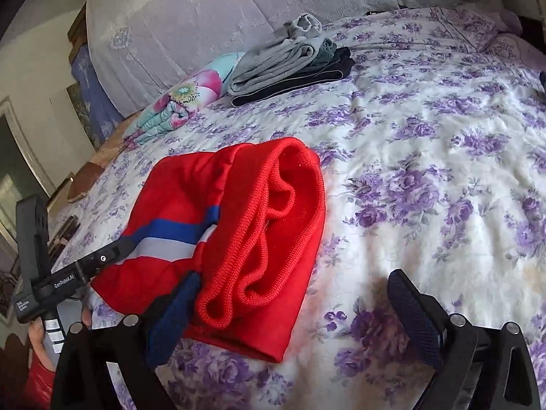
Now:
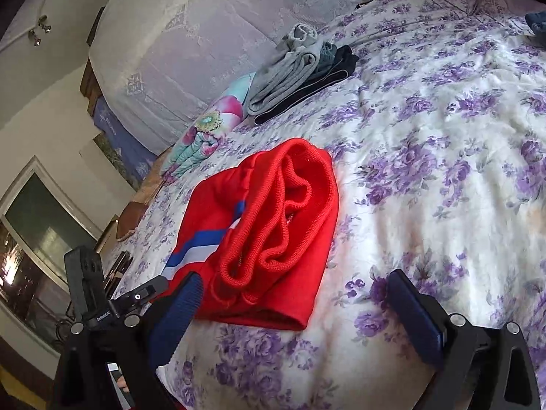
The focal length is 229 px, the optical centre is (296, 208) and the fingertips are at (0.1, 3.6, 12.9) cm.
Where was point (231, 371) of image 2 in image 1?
[188, 392]
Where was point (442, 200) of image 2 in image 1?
[443, 240]
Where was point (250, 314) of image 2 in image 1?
[216, 337]
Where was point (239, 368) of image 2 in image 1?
[197, 391]
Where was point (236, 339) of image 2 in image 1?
[195, 357]
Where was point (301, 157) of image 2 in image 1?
[291, 160]
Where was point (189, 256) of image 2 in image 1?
[144, 247]
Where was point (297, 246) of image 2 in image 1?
[280, 273]
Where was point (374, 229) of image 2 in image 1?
[363, 255]
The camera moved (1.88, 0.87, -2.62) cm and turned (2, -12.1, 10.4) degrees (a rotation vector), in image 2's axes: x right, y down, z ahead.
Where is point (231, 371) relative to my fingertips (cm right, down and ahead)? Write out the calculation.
Same point in image 1: (188, 392)
Lens distortion: too large to triangulate
Estimated depth ~ 11.6 cm
Right of the camera ~ -4.2 cm
Down from the camera ~ 10.5 cm
From the fingertips = (right, down, depth) - fingertips = (-4.2, 10.5, 11.6) - (0.1, 3.6, 12.9) = (-4.3, 6.9, -1.3) cm
Between the fingers? no
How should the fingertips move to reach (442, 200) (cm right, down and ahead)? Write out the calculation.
Same point in image 1: (443, 240)
Lens distortion: large, but it has little effect on this depth
Without the rotation = (443, 240) rotated by (-2, 12.1, -10.4) degrees = (529, 218)
Parallax in x = 529 - 442 = 87 px
Pixels from centre = 529 - 296 = 233 px
Depth = (focal length * move right - pixels from centre * move ahead) / parallax = (229 * 1.88 - 233 * (-2.62)) / 87 = (430.52 - (-610.46)) / 87 = 1040.98 / 87 = 12.0 cm
Right of the camera ~ 9.0 cm
Down from the camera ~ -0.5 cm
From the fingertips = (right, down, depth) - fingertips = (9.0, -0.5, 12.0) - (0.1, 3.6, 12.9) = (8.9, -4.1, -0.9) cm
Between the fingers? no
